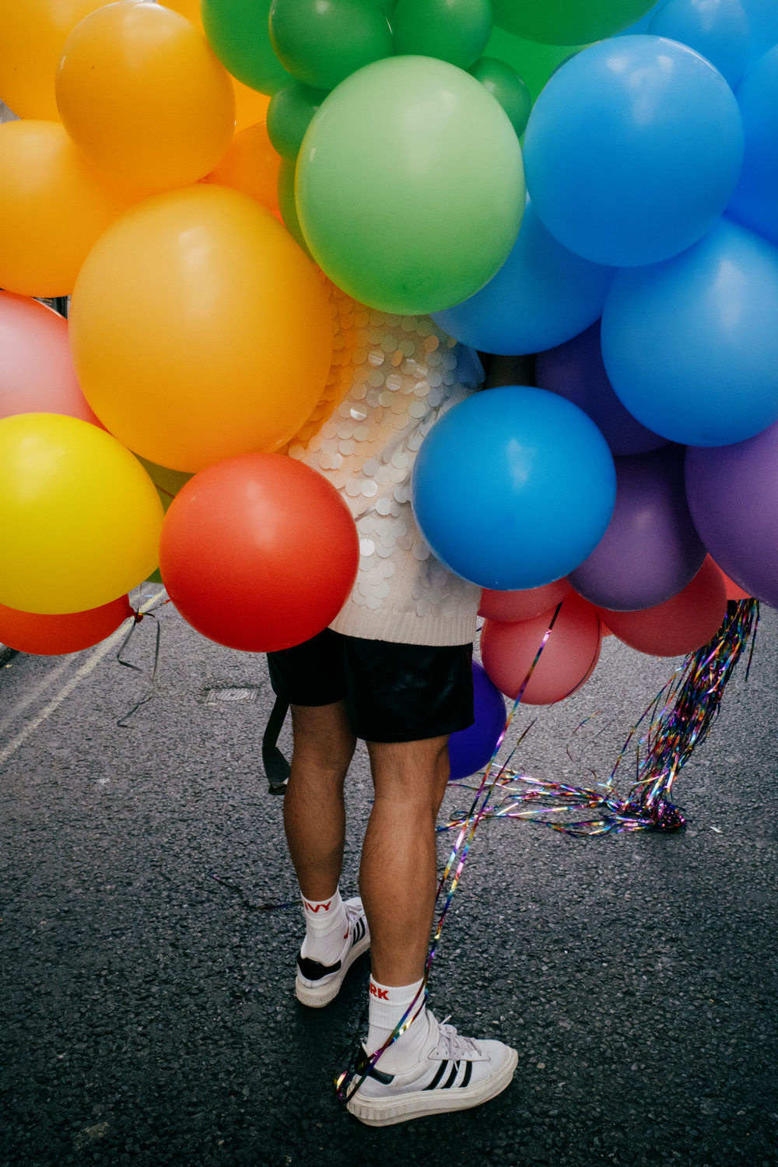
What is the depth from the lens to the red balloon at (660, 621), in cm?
147.6
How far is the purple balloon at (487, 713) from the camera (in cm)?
166.7
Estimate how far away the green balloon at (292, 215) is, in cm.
105.2
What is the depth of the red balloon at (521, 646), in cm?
159.3
